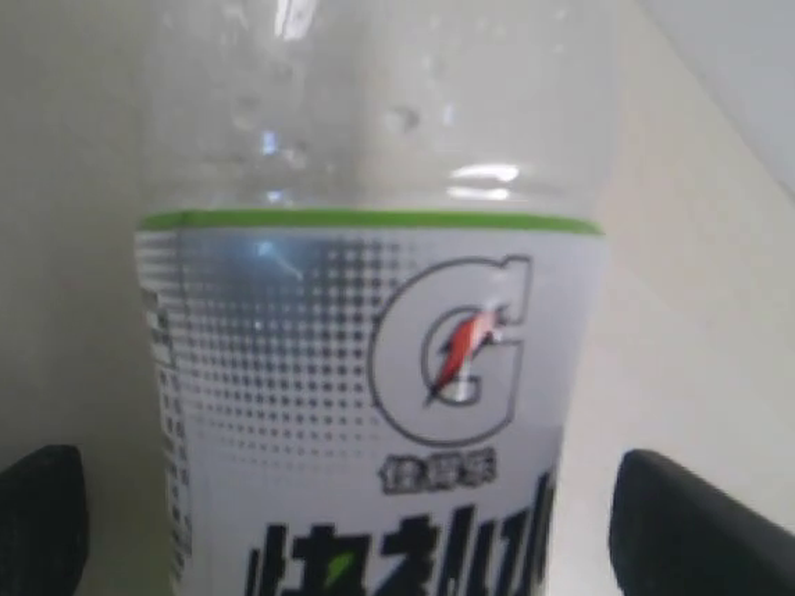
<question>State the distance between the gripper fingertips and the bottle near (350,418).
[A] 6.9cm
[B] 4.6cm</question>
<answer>[B]</answer>
